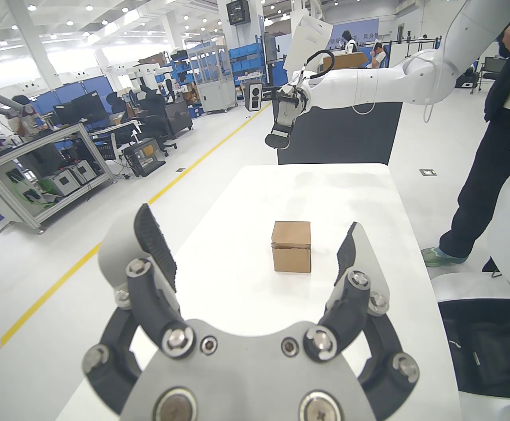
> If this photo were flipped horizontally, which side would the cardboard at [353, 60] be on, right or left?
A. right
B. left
B.
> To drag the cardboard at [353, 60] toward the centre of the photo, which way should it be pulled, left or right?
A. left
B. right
A.
